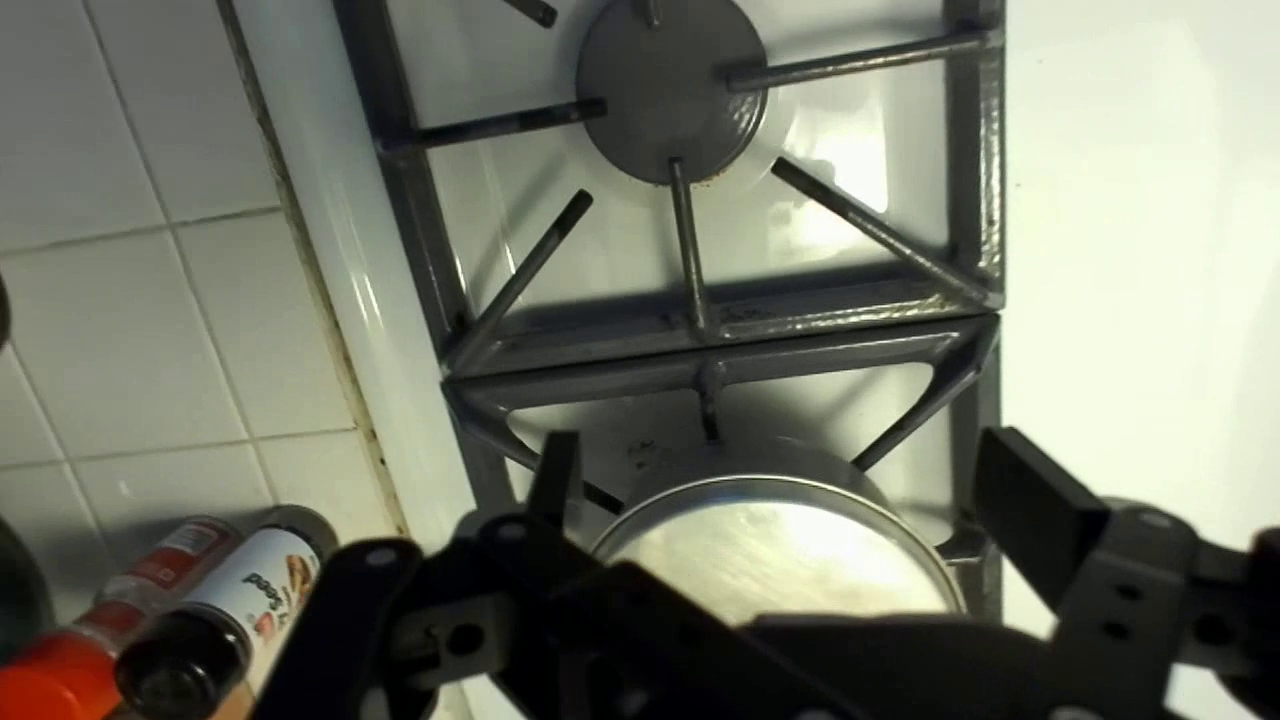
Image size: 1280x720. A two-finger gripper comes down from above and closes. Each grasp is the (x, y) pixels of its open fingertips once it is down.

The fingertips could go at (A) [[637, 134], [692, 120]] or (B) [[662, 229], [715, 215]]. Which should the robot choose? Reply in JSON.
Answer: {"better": "B", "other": "slips"}

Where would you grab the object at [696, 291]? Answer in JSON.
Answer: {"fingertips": [[658, 238], [722, 229]]}

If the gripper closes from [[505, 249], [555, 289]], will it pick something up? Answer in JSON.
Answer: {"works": true}

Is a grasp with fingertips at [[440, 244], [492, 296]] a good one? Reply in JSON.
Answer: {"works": false, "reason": "finger_hits_object"}

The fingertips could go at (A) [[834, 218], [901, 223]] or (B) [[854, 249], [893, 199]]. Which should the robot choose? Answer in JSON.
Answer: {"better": "B", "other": "too_narrow"}

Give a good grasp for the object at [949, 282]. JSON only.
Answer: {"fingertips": [[847, 249], [888, 192]]}

